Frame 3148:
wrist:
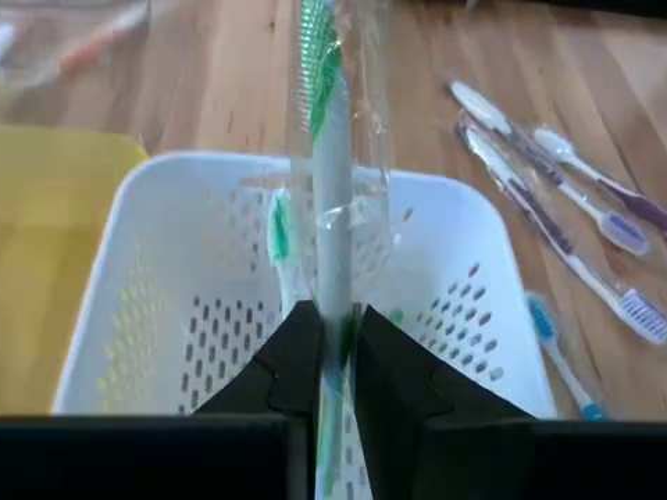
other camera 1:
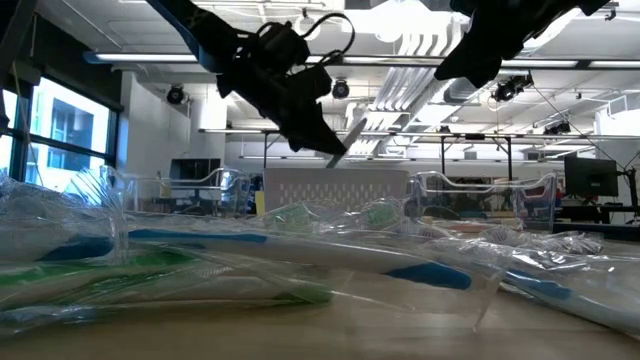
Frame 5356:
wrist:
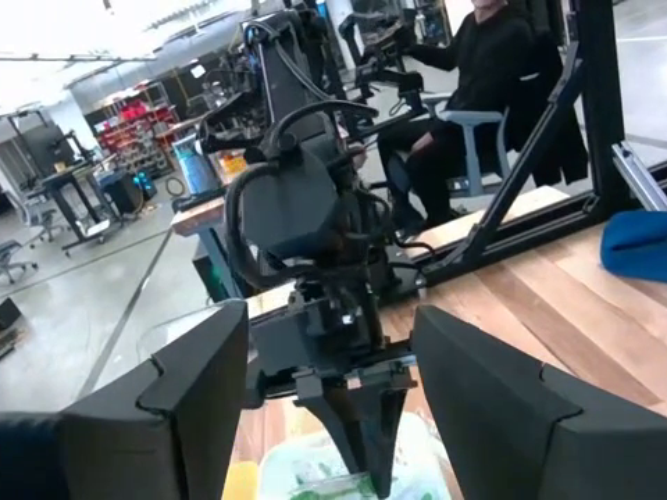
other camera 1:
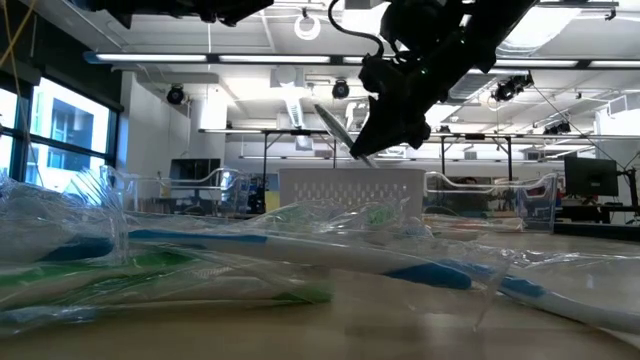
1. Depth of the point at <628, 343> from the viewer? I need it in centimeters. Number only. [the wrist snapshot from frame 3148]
27.0
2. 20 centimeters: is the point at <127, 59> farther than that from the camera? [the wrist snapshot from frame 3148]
yes
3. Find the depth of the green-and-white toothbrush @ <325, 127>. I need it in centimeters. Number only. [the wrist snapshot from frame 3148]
9.3
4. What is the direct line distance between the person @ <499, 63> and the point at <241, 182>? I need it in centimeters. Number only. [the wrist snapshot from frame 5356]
198.2
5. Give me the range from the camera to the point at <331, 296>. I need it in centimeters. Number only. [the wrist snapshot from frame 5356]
28.6
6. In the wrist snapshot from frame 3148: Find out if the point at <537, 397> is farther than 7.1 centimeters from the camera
yes
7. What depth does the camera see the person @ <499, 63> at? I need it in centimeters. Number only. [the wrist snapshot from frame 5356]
196.2
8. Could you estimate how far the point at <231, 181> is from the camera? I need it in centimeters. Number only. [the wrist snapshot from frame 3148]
18.2
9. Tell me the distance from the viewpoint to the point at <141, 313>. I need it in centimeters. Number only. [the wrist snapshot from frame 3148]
17.9
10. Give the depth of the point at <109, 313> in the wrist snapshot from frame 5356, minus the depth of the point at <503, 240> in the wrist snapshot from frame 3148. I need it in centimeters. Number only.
320.8
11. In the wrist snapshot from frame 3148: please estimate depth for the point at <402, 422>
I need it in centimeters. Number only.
6.4
